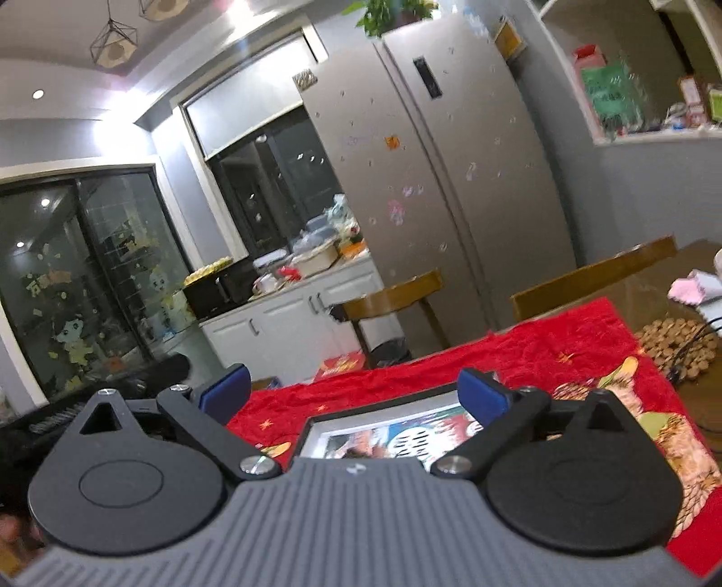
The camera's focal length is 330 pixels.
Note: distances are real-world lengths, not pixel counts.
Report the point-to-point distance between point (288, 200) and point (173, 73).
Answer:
4.4 ft
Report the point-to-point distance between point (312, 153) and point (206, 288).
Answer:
3.8 ft
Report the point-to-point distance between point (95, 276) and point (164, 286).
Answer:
2.0 ft
